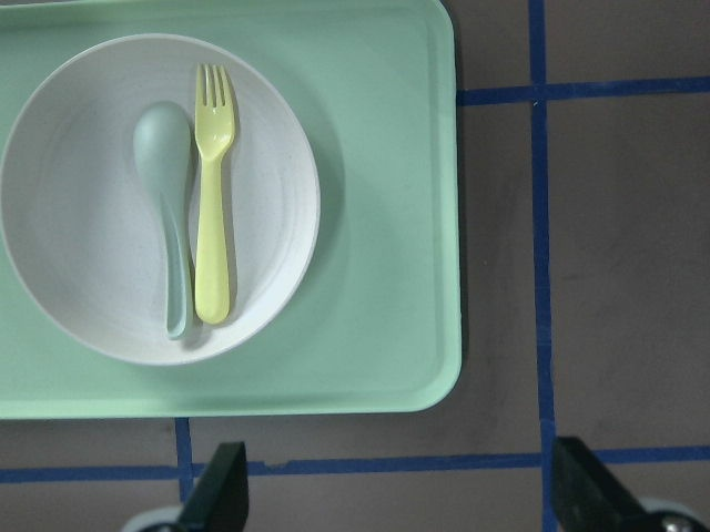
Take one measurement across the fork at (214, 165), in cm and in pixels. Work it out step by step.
Physical span ≈ 16.1 cm
Edges: (210, 323), (218, 67)
Apparent span = √((218 − 210)² + (323 − 67)²) = 256 px
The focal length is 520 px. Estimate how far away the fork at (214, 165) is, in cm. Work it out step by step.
Distance from the camera = focal length × physical span ÷ apparent span = 520 × 16.1 ÷ 256 = 32.7 cm
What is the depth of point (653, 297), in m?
0.33
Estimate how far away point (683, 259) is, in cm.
33.1
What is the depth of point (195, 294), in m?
0.33
